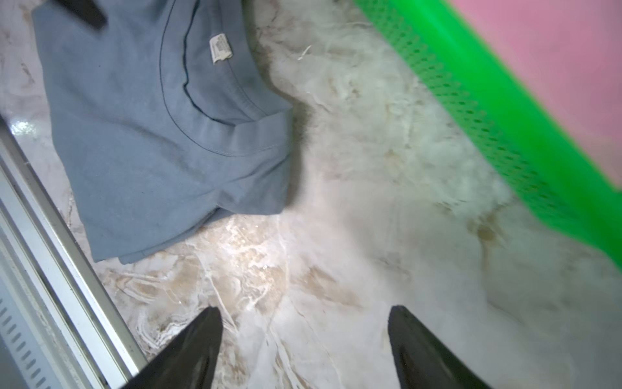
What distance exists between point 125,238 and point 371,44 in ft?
0.987

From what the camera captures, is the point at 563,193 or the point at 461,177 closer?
the point at 563,193

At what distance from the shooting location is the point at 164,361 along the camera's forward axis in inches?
2.51

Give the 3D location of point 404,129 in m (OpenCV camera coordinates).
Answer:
(0.085, -0.052, 0.190)

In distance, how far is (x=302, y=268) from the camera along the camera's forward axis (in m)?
0.202

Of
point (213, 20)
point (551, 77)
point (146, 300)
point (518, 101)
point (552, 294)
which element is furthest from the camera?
point (146, 300)

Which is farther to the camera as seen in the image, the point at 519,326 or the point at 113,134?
the point at 113,134

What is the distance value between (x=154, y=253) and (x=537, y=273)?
34.6 cm

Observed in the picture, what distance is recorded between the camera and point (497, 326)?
6.97 inches

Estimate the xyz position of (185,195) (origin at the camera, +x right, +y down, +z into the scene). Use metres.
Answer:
(-0.120, 0.002, 0.216)

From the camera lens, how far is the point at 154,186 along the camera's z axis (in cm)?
22.4

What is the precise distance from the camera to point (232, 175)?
189 millimetres

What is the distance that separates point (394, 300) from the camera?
0.622ft

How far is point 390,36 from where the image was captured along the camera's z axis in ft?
0.576

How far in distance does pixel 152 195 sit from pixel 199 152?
0.233ft

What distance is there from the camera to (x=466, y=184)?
182 mm

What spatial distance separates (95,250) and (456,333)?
14.15 inches

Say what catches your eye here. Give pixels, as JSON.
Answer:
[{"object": "basket", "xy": [498, 135]}]
